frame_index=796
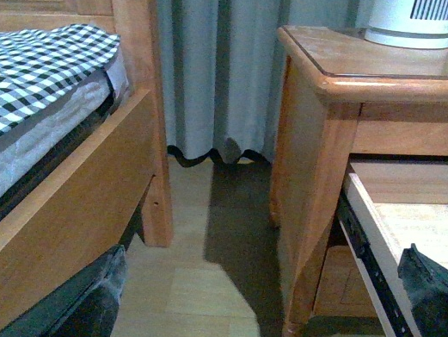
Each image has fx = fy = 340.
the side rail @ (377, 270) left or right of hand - Right
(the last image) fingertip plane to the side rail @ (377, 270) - 16.4 cm
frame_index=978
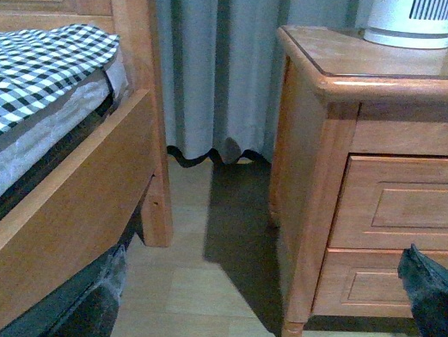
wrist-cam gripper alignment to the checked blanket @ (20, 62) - Left 24.2 cm / up 0.1 cm
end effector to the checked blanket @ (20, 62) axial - 32.0 cm
